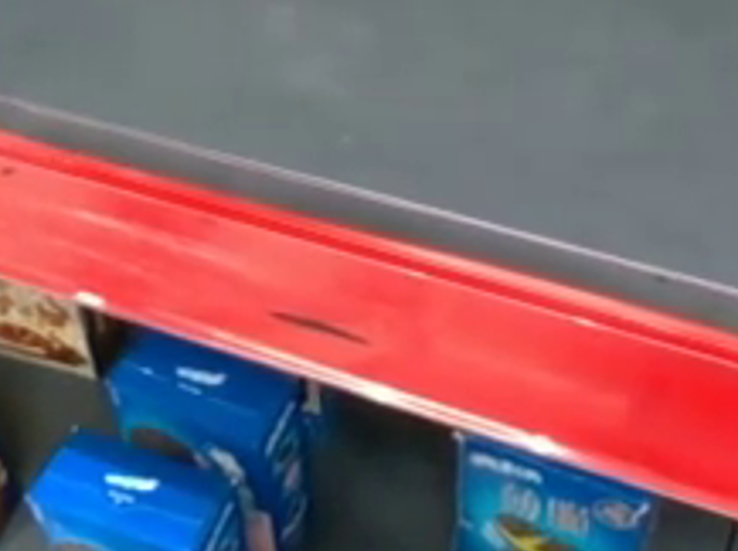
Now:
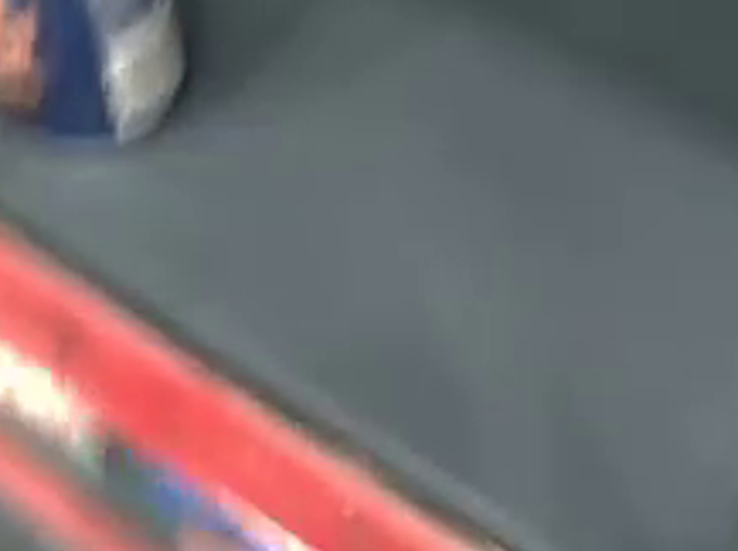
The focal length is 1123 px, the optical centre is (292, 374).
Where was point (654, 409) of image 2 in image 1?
[512, 81]
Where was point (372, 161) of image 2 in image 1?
out of view
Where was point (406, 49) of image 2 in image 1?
out of view
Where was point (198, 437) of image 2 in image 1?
[43, 216]
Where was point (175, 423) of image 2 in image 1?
[15, 212]
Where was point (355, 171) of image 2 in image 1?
out of view
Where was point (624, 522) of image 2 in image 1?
[507, 170]
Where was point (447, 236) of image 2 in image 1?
out of view
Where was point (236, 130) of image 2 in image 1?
out of view
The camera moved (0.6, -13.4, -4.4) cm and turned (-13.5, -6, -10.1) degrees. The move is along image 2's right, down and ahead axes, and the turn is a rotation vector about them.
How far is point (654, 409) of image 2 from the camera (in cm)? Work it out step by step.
Same point in image 1: (512, 81)
Lens distortion: small
Corrected for the turn = (512, 81) rotated by (13.5, 6, 10.1) degrees = (744, -177)
Shift in y = -177 - 409 = -586 px
Pixels from centre = -177 - 374 = -551 px
Depth = (focal length * move down - pixels from centre * move ahead) / shift = (1123 * (-13.4) - (-551) * (-4.4)) / (-586) = (-15048.2 - 2424.4) / (-586) = -17472.6 / (-586) = 29.8 cm
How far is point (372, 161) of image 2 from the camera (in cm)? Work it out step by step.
Same point in image 1: out of view, so can't triangulate
Estimated depth ~ 33.5 cm
